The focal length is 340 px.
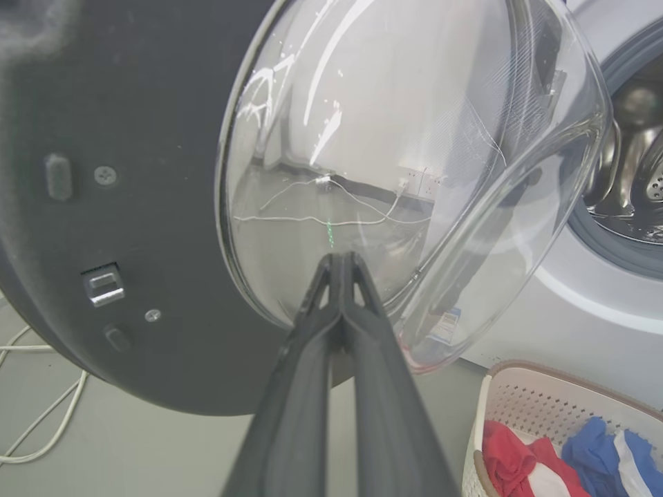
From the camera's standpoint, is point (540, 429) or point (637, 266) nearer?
point (637, 266)

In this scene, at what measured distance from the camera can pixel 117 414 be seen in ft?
1.997

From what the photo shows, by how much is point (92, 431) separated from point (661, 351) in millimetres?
912

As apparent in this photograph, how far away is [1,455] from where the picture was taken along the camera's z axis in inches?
21.35

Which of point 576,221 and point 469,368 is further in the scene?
point 469,368

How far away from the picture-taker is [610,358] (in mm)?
510

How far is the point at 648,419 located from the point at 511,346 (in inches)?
8.33

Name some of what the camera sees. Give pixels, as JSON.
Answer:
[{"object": "door", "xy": [89, 103]}]

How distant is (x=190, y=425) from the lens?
23.43 inches

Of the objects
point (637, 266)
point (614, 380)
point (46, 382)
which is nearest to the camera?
point (637, 266)

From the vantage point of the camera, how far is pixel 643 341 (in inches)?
18.45

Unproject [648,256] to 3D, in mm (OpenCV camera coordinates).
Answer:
(437, 12, 429)

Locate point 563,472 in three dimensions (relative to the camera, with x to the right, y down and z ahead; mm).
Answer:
(328, 320, 455)

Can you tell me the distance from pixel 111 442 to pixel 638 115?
1.146 metres

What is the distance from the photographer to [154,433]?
585 mm

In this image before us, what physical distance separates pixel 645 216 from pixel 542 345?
0.440 metres

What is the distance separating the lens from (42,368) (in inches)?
26.60

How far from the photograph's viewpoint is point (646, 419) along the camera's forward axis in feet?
1.500
